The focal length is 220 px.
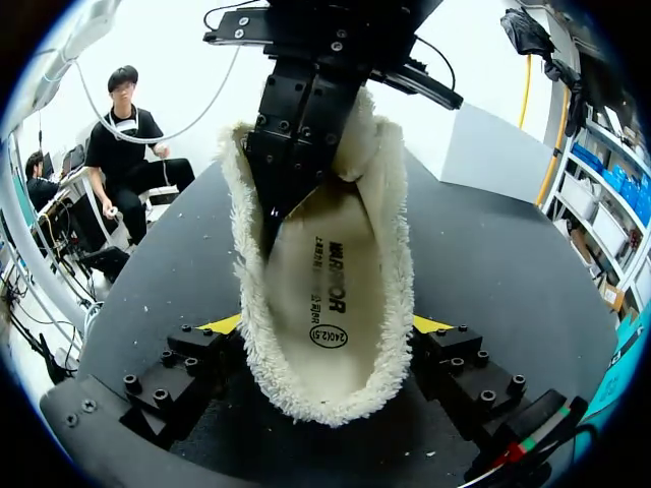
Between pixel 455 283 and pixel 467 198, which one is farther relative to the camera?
pixel 467 198

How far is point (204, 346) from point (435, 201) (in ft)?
0.907

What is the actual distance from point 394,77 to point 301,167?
6.7cm

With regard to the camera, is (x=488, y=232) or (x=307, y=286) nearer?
(x=307, y=286)

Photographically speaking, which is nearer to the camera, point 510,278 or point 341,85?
point 341,85

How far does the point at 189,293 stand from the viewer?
128 millimetres

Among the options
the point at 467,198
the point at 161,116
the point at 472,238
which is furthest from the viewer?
the point at 161,116

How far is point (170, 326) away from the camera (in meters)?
0.105

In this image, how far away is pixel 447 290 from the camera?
0.142 metres

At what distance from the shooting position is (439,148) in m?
0.296

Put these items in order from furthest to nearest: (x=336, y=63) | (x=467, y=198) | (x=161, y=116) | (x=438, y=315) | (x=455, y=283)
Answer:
1. (x=161, y=116)
2. (x=467, y=198)
3. (x=455, y=283)
4. (x=438, y=315)
5. (x=336, y=63)

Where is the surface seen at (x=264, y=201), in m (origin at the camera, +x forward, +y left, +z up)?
(0.113, 0.034, 0.022)

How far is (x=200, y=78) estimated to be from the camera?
1026 millimetres

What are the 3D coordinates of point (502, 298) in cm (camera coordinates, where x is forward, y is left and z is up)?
(13.3, -15.1, -4.9)

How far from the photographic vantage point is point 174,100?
42.73 inches

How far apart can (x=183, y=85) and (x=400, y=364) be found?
1914 millimetres

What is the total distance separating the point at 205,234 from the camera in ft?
0.580

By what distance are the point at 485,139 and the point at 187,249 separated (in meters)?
0.423

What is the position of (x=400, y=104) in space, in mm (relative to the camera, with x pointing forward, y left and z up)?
(453, -191, 357)

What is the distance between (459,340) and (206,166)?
1.894 metres

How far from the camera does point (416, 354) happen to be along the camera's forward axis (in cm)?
7.6

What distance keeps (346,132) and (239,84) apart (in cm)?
159.1

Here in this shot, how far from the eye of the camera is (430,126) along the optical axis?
1.039 ft
